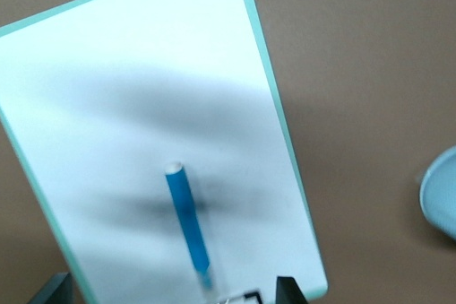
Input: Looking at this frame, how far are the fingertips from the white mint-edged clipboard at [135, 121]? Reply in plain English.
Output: Straight-line range from the fingertips to the white mint-edged clipboard: 15.7 centimetres.
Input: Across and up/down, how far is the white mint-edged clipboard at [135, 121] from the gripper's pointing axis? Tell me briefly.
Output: You'd move 4.1 centimetres to the left and 7.6 centimetres up.
